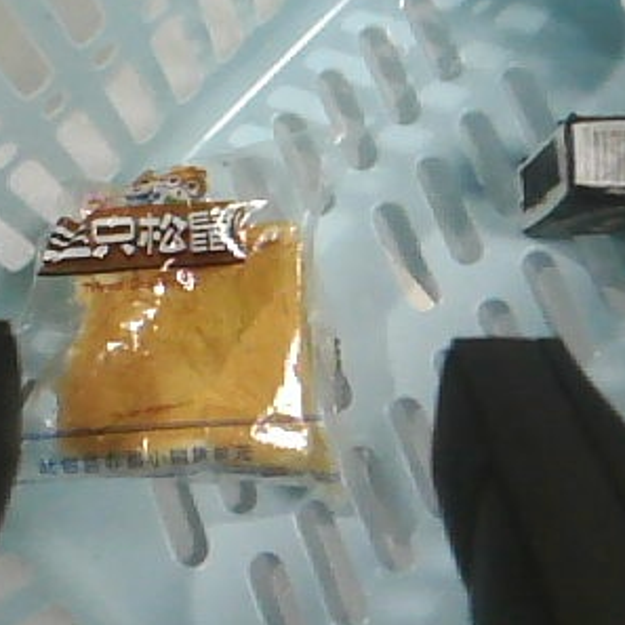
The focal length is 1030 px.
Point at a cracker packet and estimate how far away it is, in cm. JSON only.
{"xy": [177, 360], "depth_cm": 29.3}
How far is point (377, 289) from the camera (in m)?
0.342
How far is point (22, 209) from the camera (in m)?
0.308
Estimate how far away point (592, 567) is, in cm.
7.8
